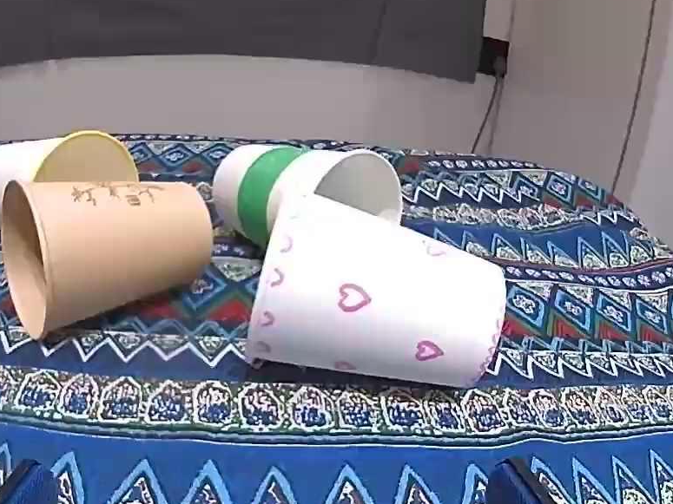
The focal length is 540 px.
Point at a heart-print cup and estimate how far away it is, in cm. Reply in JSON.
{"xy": [378, 292], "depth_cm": 18.2}
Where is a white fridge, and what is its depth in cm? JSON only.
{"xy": [656, 83], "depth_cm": 57.4}
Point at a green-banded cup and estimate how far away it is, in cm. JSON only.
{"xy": [267, 187], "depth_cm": 26.4}
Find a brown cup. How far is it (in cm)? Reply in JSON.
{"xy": [101, 250], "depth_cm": 20.8}
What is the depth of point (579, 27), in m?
0.744
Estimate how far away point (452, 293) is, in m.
0.184
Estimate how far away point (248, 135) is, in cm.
110.9
